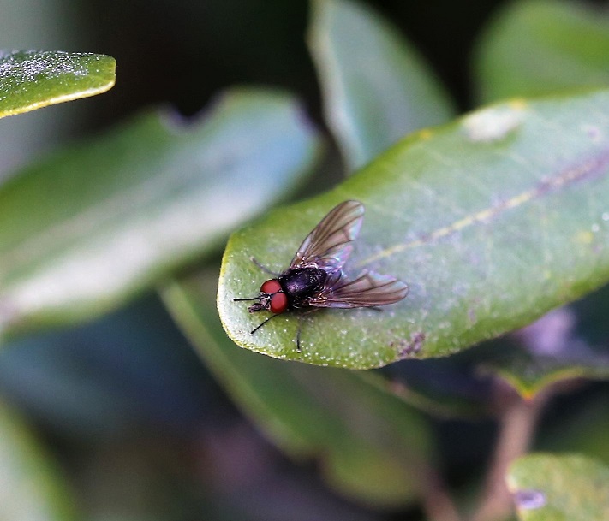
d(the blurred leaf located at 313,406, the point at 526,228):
22 mm
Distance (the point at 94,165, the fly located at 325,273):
18 mm
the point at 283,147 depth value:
67 mm
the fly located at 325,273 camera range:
56 mm
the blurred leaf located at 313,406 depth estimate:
70 mm
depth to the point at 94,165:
65 mm
